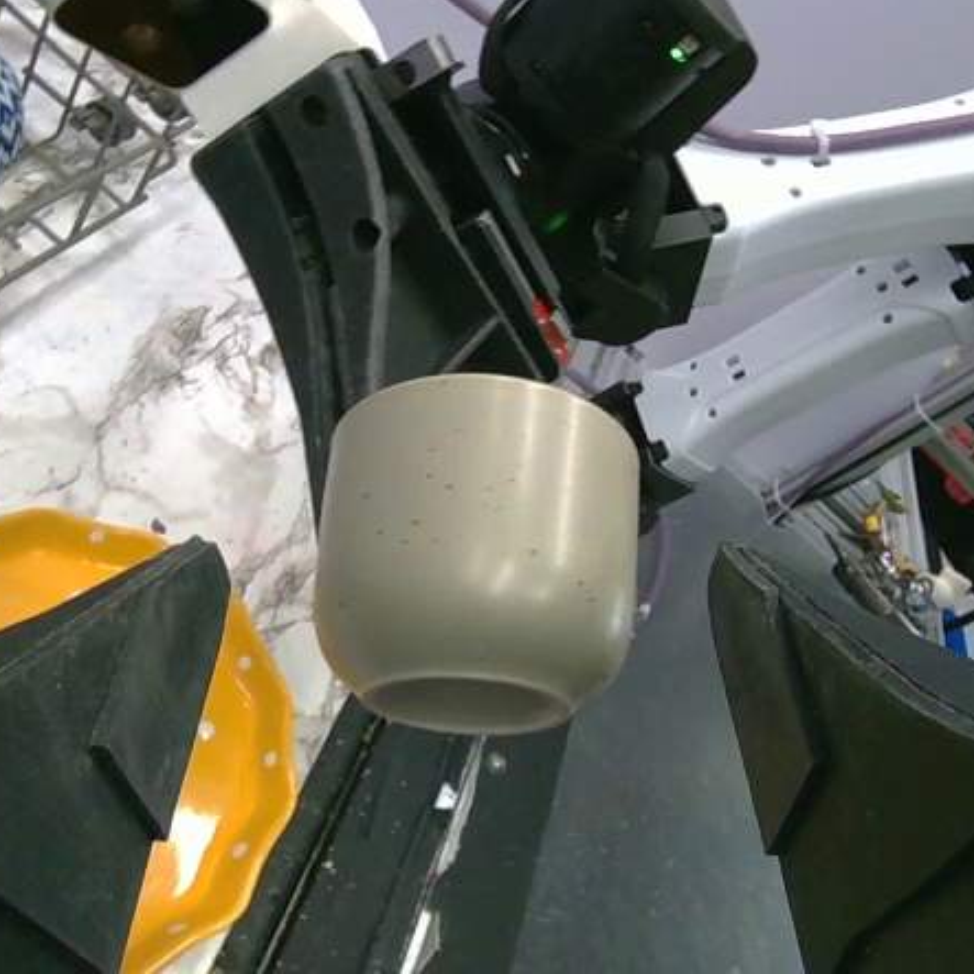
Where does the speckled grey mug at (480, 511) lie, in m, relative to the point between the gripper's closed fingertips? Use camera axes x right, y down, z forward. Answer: (0.003, -0.010, -0.001)
